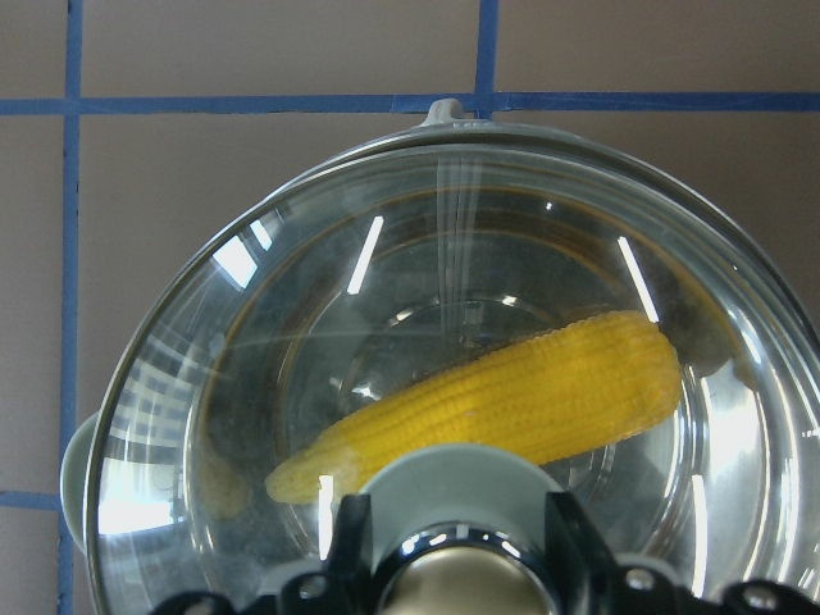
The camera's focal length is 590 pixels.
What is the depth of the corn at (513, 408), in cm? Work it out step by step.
Actual size ≈ 17.6 cm
Edge pixels: (267, 491), (676, 354)
Size in the image = √((676 - 267)² + (491 - 354)²) = 431 px
Depth = focal length × actual size / size in the image = 590 × 17.6 / 431 = 24.1 cm
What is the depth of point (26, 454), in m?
0.356
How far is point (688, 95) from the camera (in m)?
0.311
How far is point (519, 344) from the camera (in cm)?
24.6
